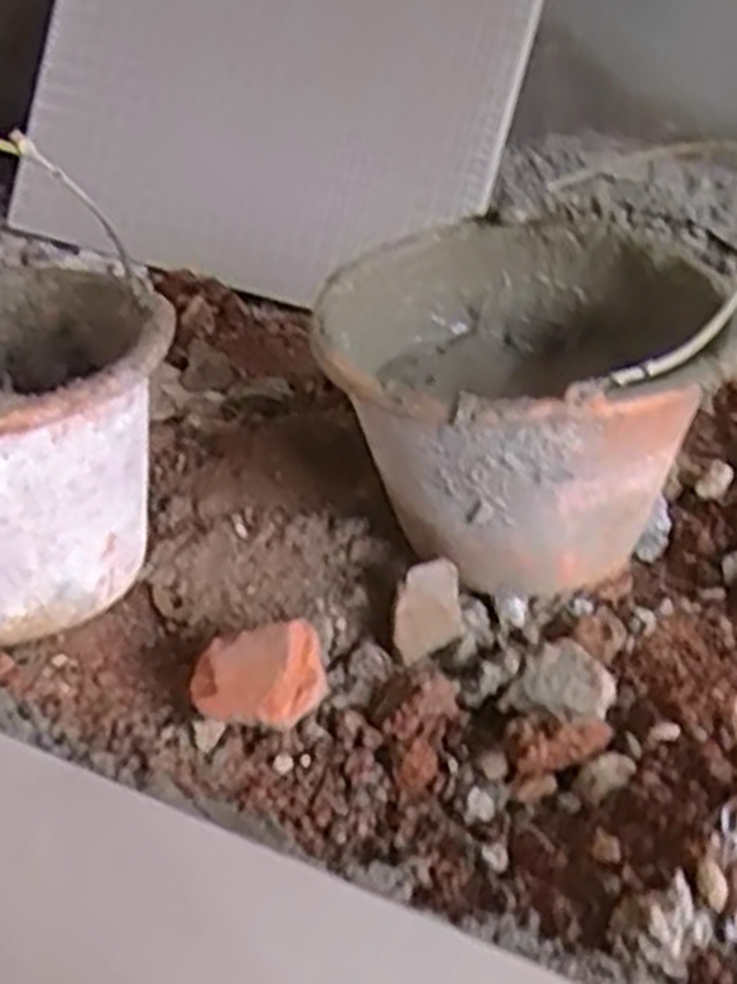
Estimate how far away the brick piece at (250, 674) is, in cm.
68.1
